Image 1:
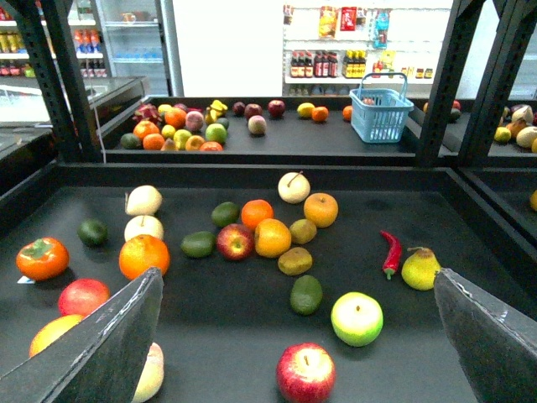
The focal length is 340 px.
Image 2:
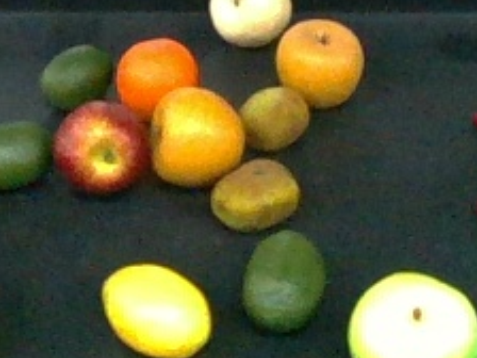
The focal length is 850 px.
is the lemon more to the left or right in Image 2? Left
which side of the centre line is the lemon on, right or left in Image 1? Right
